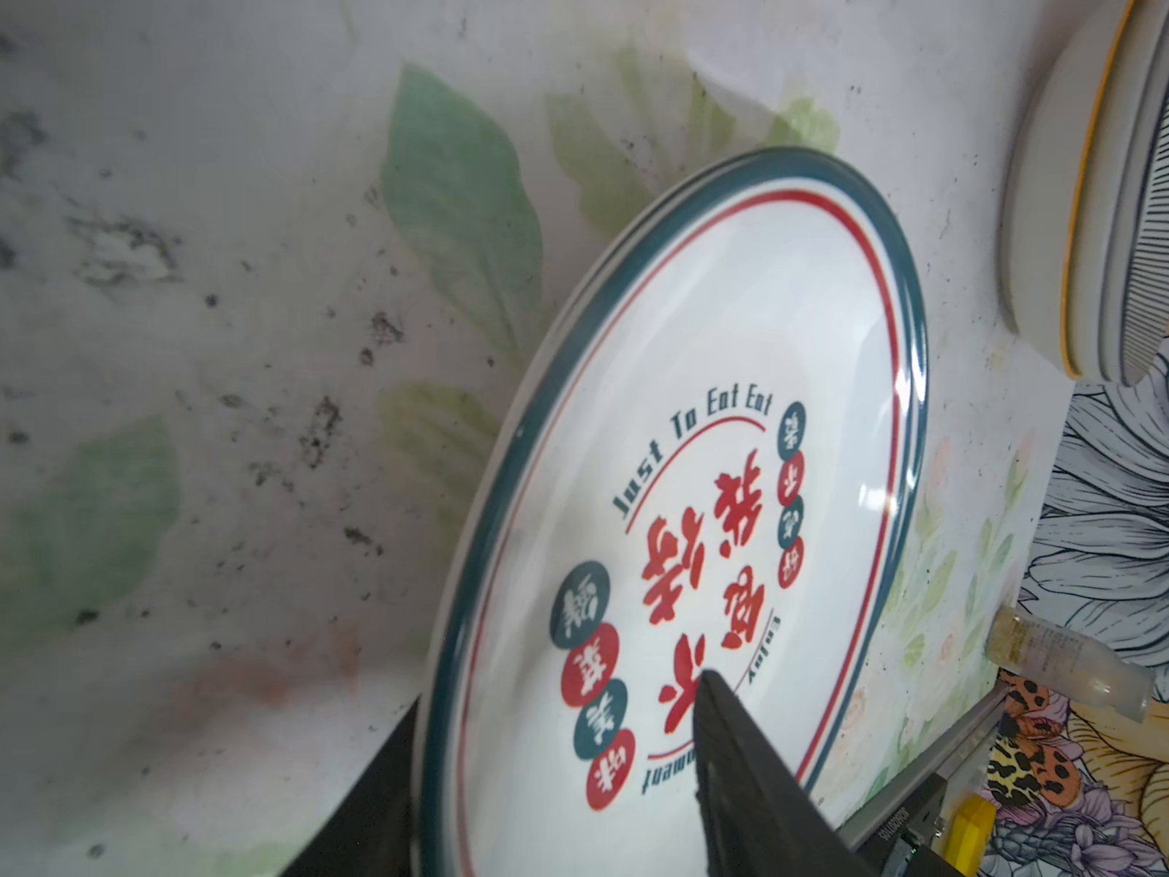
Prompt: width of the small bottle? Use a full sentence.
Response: The small bottle measures 4.8 cm across.

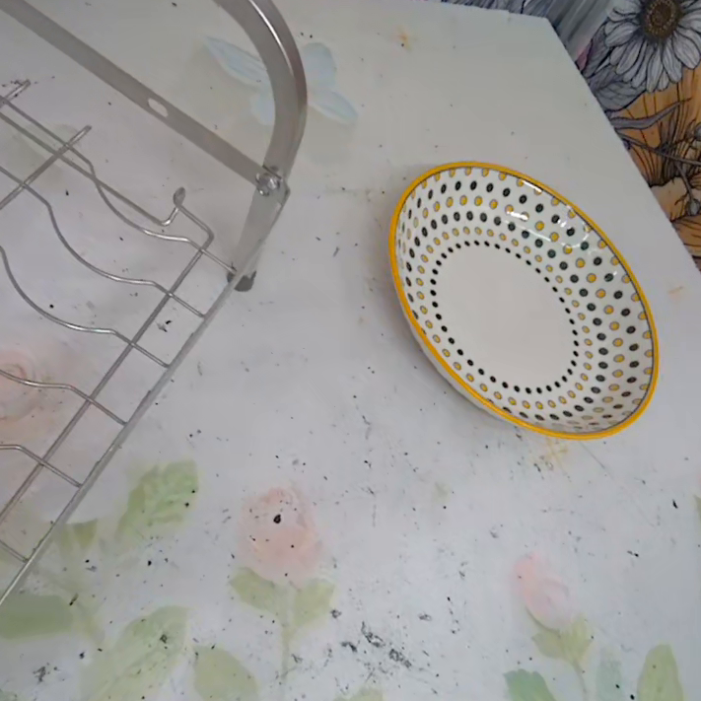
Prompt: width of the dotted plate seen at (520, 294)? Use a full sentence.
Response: The dotted plate seen at (520, 294) measures 20.4 cm across.

